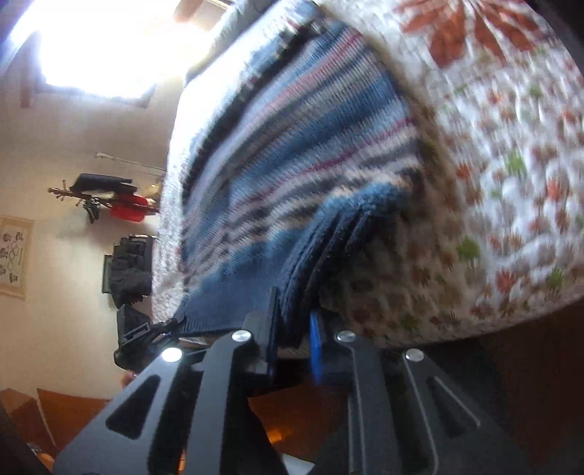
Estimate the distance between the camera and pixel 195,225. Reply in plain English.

Measured from the camera, pixel 195,225 is 42.5 cm away.

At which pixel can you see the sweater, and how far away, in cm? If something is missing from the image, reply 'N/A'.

299,154, 20.5 cm

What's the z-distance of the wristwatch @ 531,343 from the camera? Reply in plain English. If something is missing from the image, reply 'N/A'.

N/A

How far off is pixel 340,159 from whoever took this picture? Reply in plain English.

By my estimate, pixel 340,159 is 16.8 cm from the camera.

